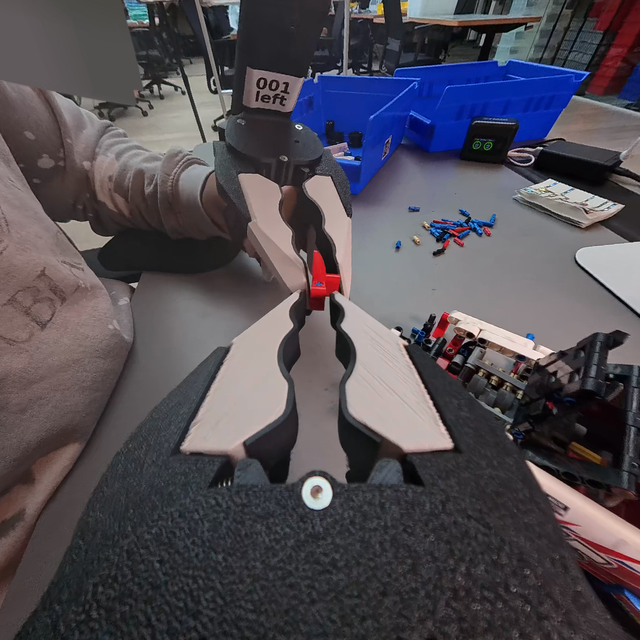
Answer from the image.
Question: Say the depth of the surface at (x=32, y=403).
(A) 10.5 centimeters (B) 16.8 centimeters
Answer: B

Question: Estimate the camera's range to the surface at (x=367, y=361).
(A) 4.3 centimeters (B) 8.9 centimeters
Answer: B

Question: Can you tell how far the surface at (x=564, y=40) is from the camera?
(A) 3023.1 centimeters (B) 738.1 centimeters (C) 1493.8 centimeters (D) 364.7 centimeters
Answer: D

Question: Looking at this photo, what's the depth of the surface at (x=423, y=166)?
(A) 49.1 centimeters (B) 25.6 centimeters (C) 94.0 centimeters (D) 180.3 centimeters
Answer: A

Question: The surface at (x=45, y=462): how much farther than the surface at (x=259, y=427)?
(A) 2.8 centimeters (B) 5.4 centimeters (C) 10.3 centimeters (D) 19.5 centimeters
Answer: C

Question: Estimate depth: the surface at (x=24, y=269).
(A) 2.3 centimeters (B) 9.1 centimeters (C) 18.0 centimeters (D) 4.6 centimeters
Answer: C

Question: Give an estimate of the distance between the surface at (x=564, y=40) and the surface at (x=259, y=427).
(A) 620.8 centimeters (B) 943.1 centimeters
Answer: A

